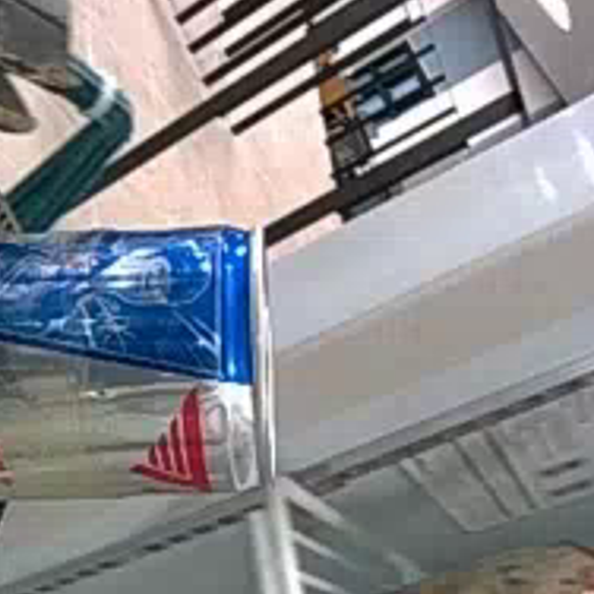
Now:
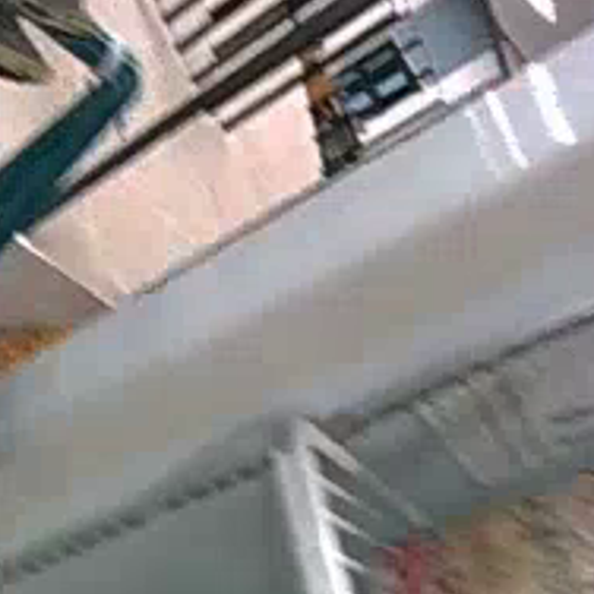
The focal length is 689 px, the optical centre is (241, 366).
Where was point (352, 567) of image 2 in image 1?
out of view
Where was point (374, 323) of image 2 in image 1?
[354, 384]
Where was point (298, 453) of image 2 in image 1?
[275, 514]
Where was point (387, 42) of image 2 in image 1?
[401, 46]
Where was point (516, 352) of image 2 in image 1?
[502, 412]
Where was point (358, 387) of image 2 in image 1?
[339, 442]
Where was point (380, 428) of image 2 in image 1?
[362, 480]
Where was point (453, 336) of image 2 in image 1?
[436, 397]
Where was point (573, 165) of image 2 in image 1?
[561, 239]
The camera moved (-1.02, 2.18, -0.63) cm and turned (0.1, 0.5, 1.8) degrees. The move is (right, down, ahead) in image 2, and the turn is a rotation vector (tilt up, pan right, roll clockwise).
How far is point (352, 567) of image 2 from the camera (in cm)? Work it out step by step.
Match in image 1: out of view, so can't triangulate
Depth ~ 25.8 cm
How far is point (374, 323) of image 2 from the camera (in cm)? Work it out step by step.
Match in image 1: (354, 384)
Lens distortion: small
With the camera's turn undone = (354, 384) rotated by (-0.1, -0.5, -1.8) degrees = (348, 382)
Disparity in y = 382 - 323 = 59 px
Pixels from centre = 382 - 366 = 16 px
Depth = (focal length * move down - pixels from centre * move ahead) / disparity = (689 * 2.18 - 16 * (-0.63)) / 59 = (1502.02 - (-10.08)) / 59 = 1512.1 / 59 = 25.6 cm
